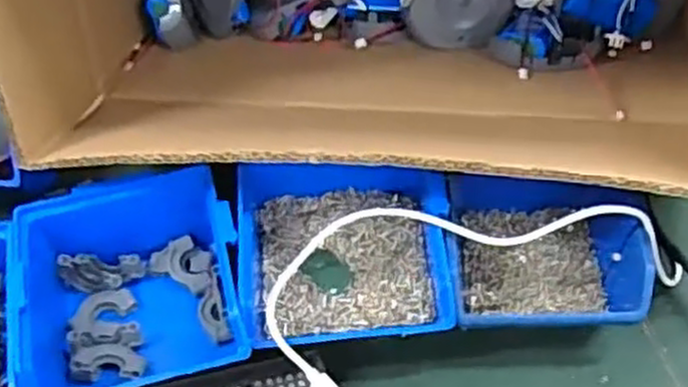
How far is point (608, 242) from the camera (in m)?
0.443
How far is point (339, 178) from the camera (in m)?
0.446
